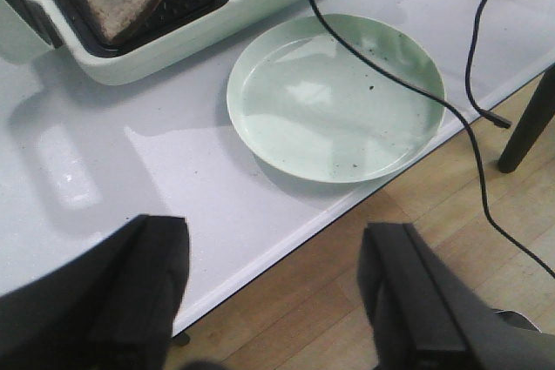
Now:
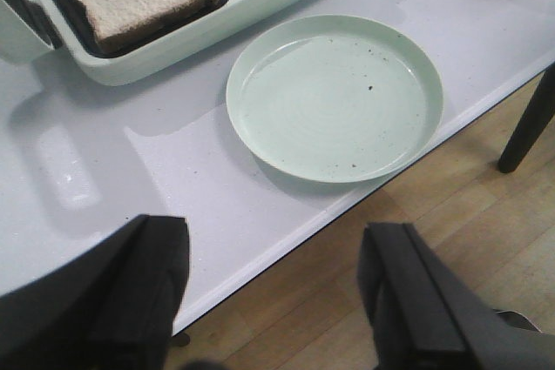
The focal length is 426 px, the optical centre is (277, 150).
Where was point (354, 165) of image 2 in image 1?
[355, 165]
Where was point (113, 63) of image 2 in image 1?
[113, 63]
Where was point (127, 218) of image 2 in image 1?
[127, 218]
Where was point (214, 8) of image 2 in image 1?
[215, 7]
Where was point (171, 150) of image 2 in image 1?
[171, 149]
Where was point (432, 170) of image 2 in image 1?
[432, 170]
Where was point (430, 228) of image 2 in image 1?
[430, 228]
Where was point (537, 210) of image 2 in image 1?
[537, 210]
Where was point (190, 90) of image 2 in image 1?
[190, 90]
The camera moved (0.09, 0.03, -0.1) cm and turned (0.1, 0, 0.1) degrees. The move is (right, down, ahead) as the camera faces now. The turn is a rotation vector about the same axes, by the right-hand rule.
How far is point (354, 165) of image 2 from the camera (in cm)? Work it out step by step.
Same point in image 1: (355, 165)
Lens distortion: small
Without the rotation = (355, 165) rotated by (-0.1, 0, -0.1) degrees = (355, 166)
Disparity in x = 355 − 354 = 1 px, too small to triangulate
Depth ≈ 34.1 cm
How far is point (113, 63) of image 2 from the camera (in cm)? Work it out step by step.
Same point in image 1: (113, 63)
Lens distortion: small
Without the rotation = (113, 63) rotated by (-0.1, 0, -0.1) degrees = (113, 64)
Disparity in y = 64 − 63 = 1 px, too small to triangulate
Depth ≈ 34.2 cm
